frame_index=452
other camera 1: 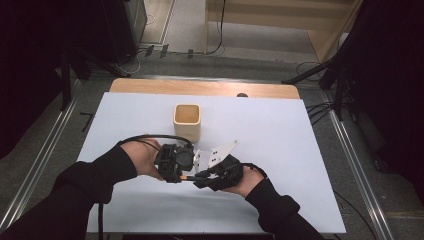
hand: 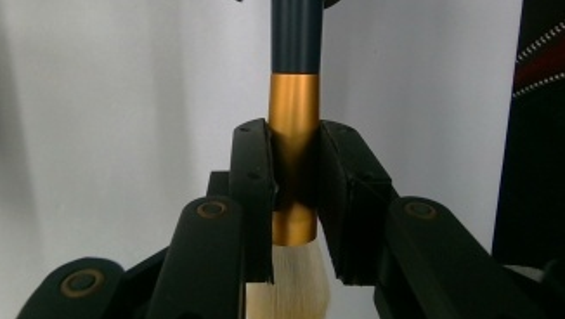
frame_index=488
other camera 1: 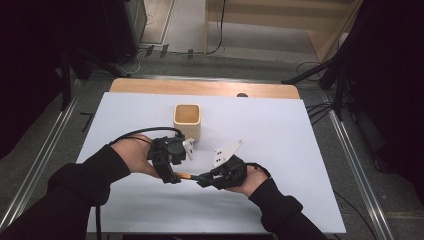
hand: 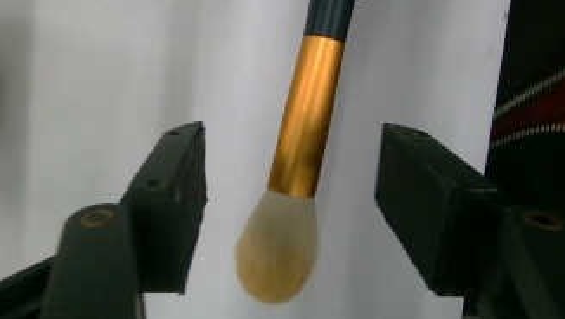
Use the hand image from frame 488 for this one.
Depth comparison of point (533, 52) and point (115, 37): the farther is point (533, 52).
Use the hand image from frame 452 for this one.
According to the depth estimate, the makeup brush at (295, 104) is 8.3 centimetres from the camera.
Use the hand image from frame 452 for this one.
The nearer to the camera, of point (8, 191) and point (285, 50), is point (285, 50).
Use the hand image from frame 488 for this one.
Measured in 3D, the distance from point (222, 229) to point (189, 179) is 12.6 centimetres.
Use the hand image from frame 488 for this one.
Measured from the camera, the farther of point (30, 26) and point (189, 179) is point (30, 26).
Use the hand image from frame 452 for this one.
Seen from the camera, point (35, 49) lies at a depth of 17.5 centimetres.
